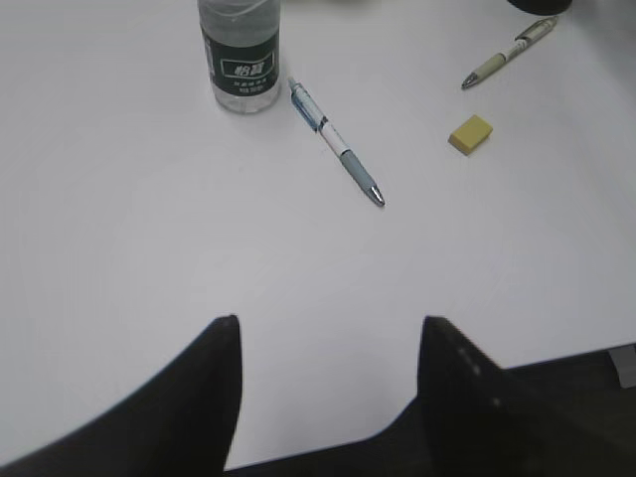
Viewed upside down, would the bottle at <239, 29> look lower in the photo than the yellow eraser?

Yes.

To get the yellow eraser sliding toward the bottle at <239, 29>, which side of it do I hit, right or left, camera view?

Right.

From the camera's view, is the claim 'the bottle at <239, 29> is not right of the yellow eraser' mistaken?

No.

